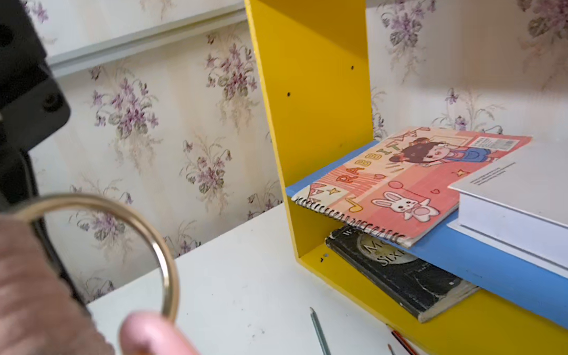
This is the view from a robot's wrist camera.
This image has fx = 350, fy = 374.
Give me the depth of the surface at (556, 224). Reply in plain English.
The scene depth at the surface at (556, 224) is 313mm.
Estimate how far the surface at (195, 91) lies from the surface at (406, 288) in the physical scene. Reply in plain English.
The segment joining the surface at (406, 288) and the surface at (195, 91) has a length of 515mm.
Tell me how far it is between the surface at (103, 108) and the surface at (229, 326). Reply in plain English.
The estimated distance from the surface at (229, 326) to the surface at (103, 108) is 431mm.
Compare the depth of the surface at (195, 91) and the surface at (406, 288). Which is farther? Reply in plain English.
From the camera's viewpoint, the farther of the surface at (195, 91) and the surface at (406, 288) is the surface at (195, 91).
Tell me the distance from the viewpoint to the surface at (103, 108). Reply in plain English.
From the lens, the surface at (103, 108) is about 635mm away.
